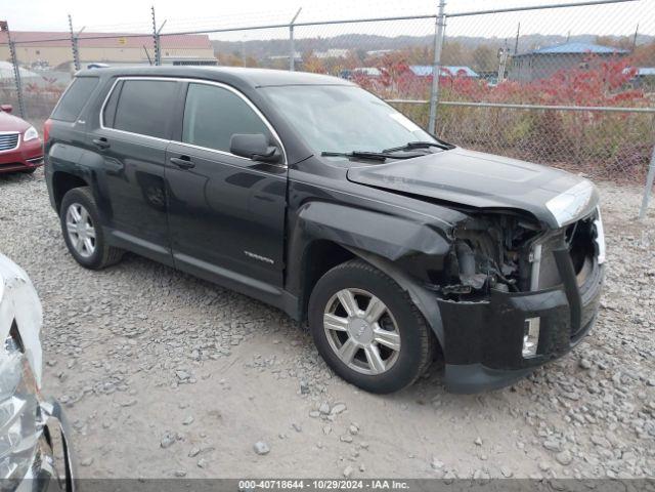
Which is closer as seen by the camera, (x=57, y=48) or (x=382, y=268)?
(x=382, y=268)

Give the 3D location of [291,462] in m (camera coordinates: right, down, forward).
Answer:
(-0.18, 1.09, 2.58)

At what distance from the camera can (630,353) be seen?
3467mm

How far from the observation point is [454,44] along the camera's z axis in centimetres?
744

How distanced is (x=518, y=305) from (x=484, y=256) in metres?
0.33

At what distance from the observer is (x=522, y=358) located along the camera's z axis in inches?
103

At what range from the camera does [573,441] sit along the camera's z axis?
2.71m

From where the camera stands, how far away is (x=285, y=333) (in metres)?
3.75

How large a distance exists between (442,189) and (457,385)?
1055 millimetres

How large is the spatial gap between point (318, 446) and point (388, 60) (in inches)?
284

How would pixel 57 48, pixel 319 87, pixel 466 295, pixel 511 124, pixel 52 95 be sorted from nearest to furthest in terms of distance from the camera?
pixel 466 295 → pixel 319 87 → pixel 511 124 → pixel 52 95 → pixel 57 48

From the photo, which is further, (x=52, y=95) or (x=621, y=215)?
(x=52, y=95)

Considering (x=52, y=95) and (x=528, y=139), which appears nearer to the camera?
(x=528, y=139)

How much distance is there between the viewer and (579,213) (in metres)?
2.78

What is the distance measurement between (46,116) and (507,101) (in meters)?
12.8

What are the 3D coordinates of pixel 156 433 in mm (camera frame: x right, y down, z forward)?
(-929, 1012, 2766)

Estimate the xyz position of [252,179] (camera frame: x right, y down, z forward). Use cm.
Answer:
(-49, -43, 331)

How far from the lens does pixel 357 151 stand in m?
3.38

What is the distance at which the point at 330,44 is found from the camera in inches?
337

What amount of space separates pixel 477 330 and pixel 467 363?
0.20 meters

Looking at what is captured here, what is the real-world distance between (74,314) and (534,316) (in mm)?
3360

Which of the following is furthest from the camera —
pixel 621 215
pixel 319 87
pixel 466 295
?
pixel 621 215

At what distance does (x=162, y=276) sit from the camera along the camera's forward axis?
4723 millimetres
